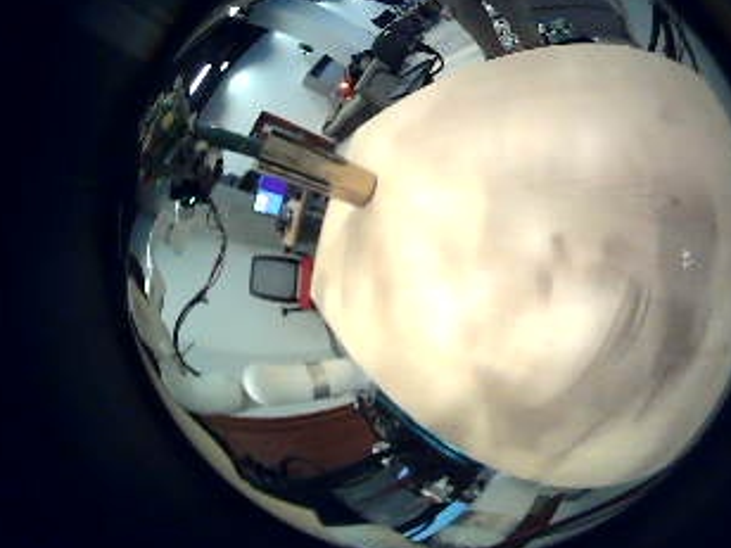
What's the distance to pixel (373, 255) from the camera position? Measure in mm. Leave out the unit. 381
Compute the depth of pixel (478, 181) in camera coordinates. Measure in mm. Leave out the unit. 179
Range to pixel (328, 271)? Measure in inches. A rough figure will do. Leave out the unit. 24
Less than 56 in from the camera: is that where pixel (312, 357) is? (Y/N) N.
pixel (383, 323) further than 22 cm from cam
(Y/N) Y.
